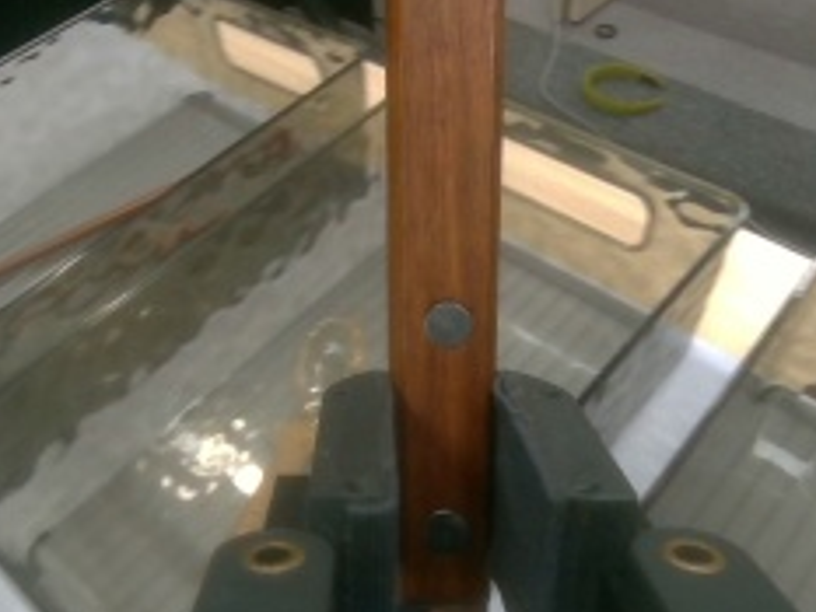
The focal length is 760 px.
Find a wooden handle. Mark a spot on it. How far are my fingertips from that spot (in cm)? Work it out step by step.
Where the fingertips would meet: pixel (434, 425), depth ≈ 11.2 cm
Wooden handle: pixel (443, 50), depth ≈ 8.2 cm
Forward = object depth − fingertip depth = 8.2 − 11.2 = -3.0 cm
Right of the fingertips ≈ -0.1 cm
Down from the fingertips ≈ -4.2 cm
Total distance = √(forward² + right² + down²) = √((-3.0)² + (-0.1)² + (-4.2)²) = 5.2 cm
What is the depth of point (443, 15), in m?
0.082
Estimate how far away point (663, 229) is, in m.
0.308
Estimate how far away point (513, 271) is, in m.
0.367
